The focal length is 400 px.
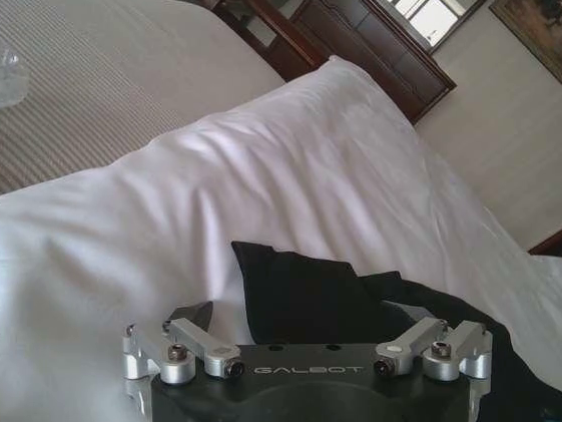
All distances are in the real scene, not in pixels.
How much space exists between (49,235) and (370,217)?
1.071ft

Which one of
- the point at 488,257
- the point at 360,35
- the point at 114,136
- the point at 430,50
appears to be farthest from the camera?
the point at 430,50

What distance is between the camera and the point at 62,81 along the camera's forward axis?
524 mm

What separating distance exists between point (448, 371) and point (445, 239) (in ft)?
1.655

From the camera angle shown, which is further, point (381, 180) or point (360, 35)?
point (360, 35)

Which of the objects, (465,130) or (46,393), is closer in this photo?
(46,393)

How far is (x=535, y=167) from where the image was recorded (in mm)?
3178

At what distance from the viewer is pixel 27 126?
0.425 meters

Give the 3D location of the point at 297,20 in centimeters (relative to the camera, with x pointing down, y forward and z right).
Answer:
(-131.9, 275.7, 11.1)

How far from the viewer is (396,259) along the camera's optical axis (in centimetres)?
40.8

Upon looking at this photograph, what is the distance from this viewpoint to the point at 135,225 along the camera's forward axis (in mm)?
199

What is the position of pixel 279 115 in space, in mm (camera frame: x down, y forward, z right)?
(-115, 483, -1)

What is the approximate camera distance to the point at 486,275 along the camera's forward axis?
649 mm

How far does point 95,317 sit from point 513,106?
11.661 ft

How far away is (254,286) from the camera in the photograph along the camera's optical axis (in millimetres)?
224

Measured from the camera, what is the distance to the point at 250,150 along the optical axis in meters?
0.351

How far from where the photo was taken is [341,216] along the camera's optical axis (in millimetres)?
398

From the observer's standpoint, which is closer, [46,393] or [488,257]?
[46,393]

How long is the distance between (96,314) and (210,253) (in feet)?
0.241

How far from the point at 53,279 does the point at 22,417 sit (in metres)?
0.053

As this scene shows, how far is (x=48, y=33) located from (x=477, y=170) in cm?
335.4

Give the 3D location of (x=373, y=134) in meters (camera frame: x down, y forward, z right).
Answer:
(-0.154, 0.807, 0.187)

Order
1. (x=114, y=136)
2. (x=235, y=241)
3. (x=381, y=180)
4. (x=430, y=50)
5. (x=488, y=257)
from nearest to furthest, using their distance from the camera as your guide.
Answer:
1. (x=235, y=241)
2. (x=114, y=136)
3. (x=381, y=180)
4. (x=488, y=257)
5. (x=430, y=50)
